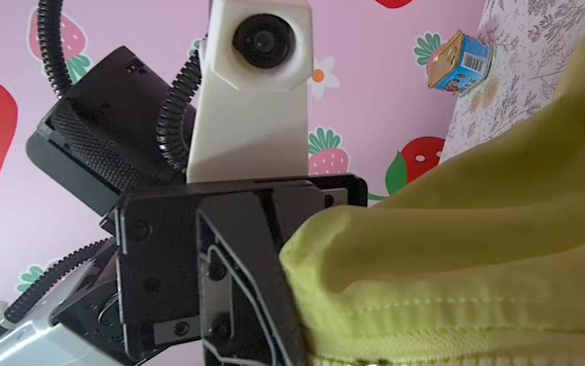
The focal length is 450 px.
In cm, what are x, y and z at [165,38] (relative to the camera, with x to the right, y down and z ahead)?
(-16.5, -19.1, 69.4)

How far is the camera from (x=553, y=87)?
0.379 m

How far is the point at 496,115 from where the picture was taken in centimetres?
49.0

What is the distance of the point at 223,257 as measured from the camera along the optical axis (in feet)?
0.527

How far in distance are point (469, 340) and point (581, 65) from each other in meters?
0.206

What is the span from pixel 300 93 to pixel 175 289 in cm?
8.6

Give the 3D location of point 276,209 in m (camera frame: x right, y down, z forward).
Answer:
(-0.004, 0.009, 0.174)

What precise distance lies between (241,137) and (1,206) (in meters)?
0.643

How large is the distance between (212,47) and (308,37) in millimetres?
33

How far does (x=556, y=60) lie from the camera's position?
0.384 meters

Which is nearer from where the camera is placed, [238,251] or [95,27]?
[238,251]

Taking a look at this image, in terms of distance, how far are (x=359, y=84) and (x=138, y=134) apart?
0.504 m

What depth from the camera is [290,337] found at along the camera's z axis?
121 millimetres

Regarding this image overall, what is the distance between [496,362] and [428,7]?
689mm

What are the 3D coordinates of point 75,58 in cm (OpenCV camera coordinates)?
(-27.5, -15.9, 70.1)

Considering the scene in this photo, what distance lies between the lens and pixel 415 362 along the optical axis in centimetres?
9.2

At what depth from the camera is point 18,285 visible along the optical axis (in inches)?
29.55

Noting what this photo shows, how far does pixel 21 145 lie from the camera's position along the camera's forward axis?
2.368 ft

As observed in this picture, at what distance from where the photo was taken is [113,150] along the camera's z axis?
0.243 m
